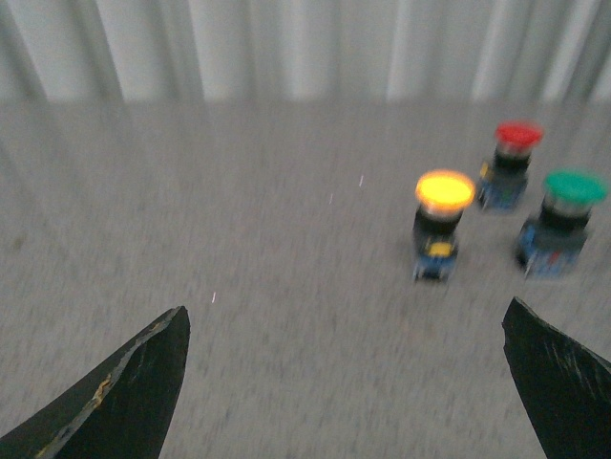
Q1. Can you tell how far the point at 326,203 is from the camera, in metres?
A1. ~0.380 metres.

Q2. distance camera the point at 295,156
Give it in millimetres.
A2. ~468 millimetres.

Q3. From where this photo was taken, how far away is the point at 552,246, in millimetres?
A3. ~272 millimetres.

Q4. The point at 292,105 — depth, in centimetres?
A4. ~61.7 centimetres.

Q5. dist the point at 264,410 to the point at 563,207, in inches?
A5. ~9.2 inches.

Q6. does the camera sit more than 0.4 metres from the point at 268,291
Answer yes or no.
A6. No.

